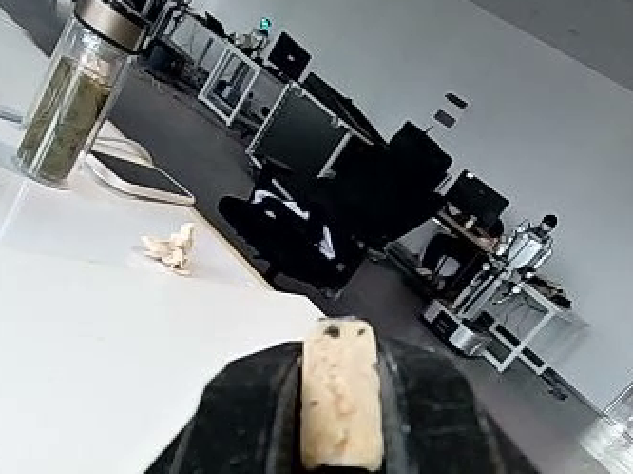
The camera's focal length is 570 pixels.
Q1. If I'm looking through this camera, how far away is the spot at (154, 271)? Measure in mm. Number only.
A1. 560

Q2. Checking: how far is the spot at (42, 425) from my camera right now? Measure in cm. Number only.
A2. 31

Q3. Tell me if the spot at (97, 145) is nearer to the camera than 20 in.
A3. no

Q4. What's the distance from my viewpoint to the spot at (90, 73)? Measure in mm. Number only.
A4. 573

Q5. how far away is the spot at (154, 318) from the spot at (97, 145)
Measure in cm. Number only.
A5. 35

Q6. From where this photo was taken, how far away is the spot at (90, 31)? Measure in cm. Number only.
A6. 56

